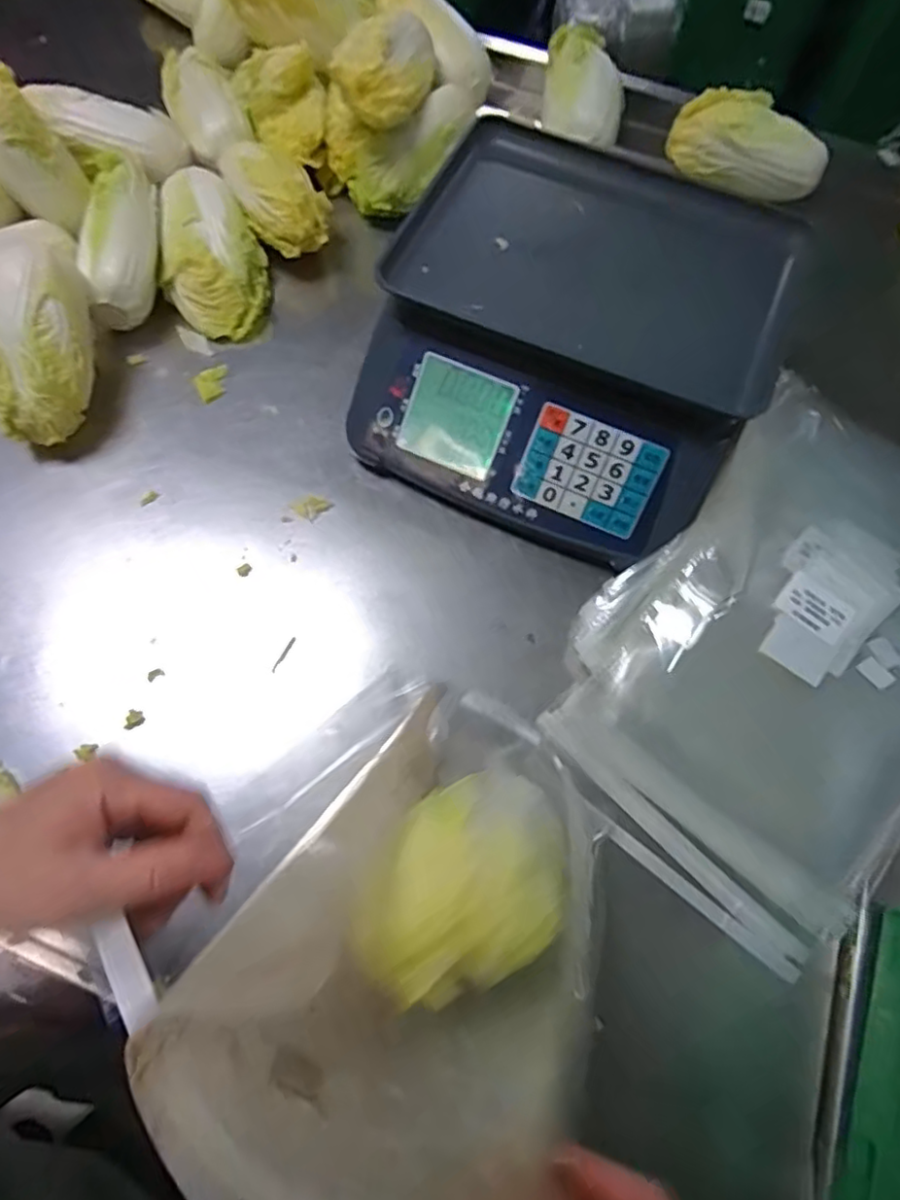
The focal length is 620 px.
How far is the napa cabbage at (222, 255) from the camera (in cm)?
66.3
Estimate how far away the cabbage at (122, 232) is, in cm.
62.3
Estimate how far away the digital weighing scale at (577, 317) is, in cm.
58.4
